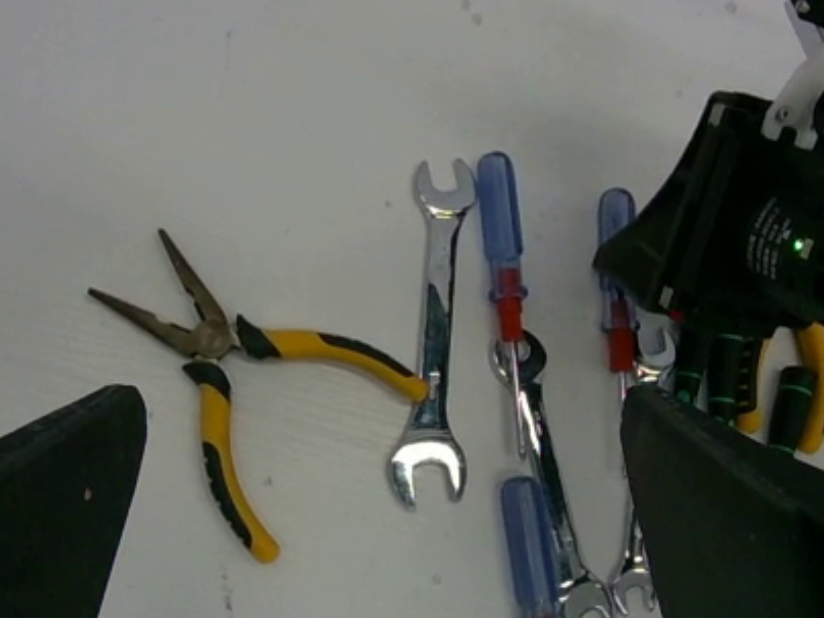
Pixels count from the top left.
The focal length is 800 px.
Trading the positions of the pliers located at (215,415) and the wrench located at (433,335), which of them, the pliers located at (215,415) or the wrench located at (433,335), moves to the right?

the pliers

If the arm is centered on the wrench located at (433,335) and needs to be centered on the pliers located at (215,415), does it move left or right in the camera view?

left

Which edge of the blue screwdriver located at (531,580), right or left as the camera sees it, should a person grab to hold it at the end farthest from the gripper?

right

